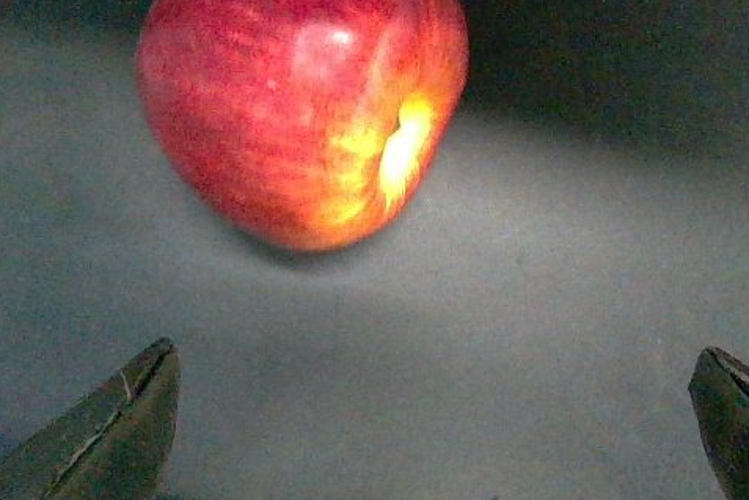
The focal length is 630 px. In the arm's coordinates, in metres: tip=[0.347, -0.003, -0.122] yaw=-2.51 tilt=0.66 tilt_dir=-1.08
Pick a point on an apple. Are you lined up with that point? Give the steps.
Apple: at (300, 54)
Going straight down, the gripper lands at: (369, 337)
Gap right in the picture ≈ -0.023 m
Gap up in the picture ≈ 0.058 m
Picture right, in the arm's axes = (cos(yaw), sin(yaw)) = (cos(-2.51), sin(-2.51)) = (-0.807, -0.590)
Picture up, in the arm's axes = (-sin(yaw), cos(yaw)) = (0.590, -0.807)
Move = gap right · picture right + gap up · picture up = -0.023 · (-0.807, -0.590) + 0.058 · (0.590, -0.807) = (0.053, -0.033) m
New position = tip + move = (0.347, -0.003) + (0.053, -0.033) = (0.400, -0.036) m
Length of the move = √(0.053² + (-0.033)²) = 0.062 m
Lined up (within 0.02 m)? 0.062 ≥ 0.02, so no
